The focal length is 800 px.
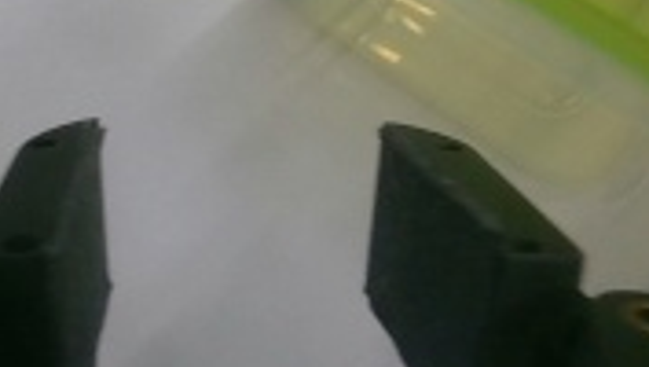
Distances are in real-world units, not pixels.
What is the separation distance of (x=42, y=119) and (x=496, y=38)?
10.4 cm

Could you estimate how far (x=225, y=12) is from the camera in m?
0.181

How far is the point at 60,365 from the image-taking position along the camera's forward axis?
7.5cm

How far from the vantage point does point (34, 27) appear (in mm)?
168

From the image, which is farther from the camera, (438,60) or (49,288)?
(438,60)

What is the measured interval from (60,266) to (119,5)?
0.112 meters

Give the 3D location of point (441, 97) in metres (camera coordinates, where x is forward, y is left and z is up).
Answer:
(0.181, -0.024, 0.019)

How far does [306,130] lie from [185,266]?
0.133 ft

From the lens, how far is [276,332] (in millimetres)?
147

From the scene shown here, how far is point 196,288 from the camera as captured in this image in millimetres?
147

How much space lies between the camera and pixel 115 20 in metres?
0.173

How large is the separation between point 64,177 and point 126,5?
96mm

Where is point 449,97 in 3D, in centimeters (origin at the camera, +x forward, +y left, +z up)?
(18.2, -2.6, 1.9)

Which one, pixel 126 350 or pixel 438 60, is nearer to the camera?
pixel 126 350

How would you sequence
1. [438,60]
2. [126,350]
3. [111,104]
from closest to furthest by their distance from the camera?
[126,350] < [111,104] < [438,60]

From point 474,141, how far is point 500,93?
15 millimetres

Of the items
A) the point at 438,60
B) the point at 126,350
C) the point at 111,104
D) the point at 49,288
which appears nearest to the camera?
the point at 49,288

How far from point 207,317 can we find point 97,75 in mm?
59

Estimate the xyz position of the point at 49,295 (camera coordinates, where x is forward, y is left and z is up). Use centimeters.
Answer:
(7.4, 2.7, -1.1)

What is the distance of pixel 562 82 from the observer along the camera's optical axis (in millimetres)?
190

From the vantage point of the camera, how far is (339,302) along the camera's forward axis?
0.152m

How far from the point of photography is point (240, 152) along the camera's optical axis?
0.537 ft
